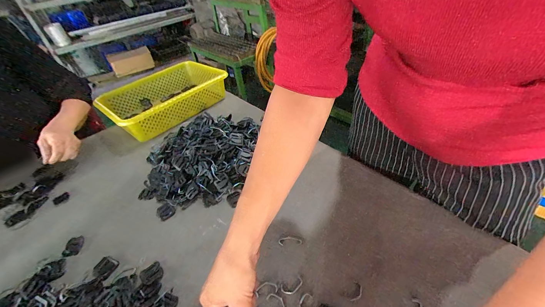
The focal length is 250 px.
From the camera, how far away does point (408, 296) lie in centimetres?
33.6

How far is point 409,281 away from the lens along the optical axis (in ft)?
1.149

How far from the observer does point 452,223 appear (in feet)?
1.307

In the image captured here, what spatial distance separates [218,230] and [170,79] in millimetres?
656

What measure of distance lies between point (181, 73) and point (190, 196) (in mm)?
582

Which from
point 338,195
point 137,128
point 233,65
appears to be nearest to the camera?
point 338,195

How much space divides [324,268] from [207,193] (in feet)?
0.867

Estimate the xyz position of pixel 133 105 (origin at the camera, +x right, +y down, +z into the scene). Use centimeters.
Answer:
(-47.4, -16.2, 83.6)

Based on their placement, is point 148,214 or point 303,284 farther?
point 148,214

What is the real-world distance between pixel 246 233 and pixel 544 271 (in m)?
0.252

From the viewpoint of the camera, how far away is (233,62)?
146.3 centimetres

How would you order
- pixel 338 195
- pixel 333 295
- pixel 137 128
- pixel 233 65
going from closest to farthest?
pixel 333 295, pixel 338 195, pixel 137 128, pixel 233 65

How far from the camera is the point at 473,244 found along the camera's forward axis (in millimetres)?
369

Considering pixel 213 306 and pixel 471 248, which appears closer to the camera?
pixel 213 306

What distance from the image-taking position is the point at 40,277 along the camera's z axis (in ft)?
1.341

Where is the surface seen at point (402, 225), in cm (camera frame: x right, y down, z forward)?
(21.8, 12.1, 41.1)

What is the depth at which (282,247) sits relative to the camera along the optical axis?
41.0 cm

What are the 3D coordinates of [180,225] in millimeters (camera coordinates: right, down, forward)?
(-176, 137, 467)

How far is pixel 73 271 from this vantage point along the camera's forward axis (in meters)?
0.418

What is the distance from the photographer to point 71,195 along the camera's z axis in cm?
56.0

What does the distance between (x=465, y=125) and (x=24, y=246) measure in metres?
0.802

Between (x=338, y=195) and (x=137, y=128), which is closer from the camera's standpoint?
(x=338, y=195)

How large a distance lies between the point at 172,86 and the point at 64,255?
2.039ft
